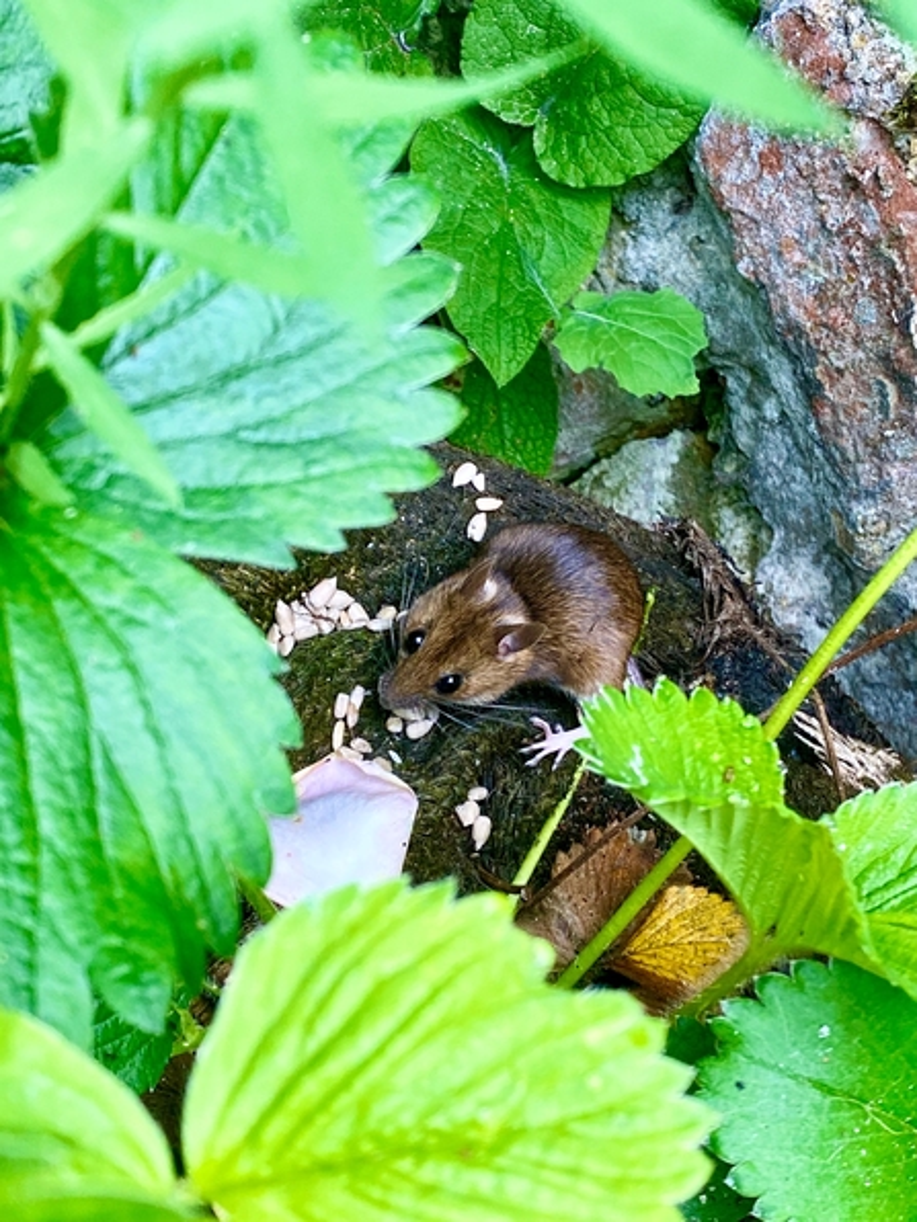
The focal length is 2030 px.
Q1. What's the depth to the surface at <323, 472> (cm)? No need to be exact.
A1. 34 centimetres

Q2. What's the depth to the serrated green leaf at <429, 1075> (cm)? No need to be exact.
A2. 32 centimetres

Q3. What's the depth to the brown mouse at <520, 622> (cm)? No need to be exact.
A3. 60 centimetres

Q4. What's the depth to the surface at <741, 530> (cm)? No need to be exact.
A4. 65 centimetres

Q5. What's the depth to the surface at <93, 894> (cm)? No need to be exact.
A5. 34 centimetres

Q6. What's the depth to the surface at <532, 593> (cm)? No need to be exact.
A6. 60 centimetres

